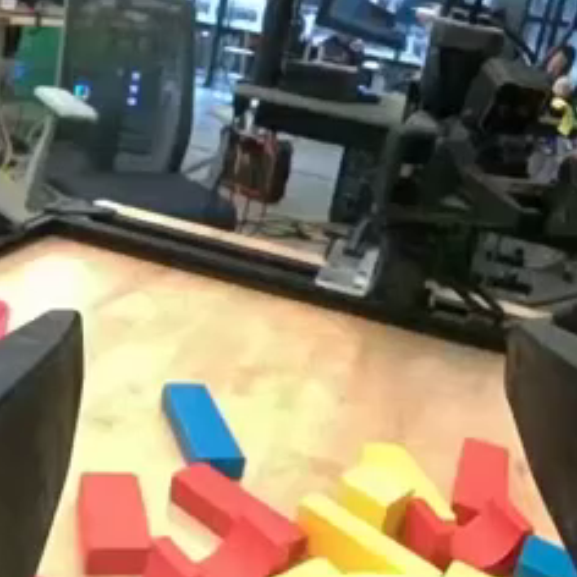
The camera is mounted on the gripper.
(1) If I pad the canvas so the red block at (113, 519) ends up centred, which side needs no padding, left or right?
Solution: right
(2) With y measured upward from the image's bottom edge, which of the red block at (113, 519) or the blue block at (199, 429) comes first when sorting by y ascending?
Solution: the red block
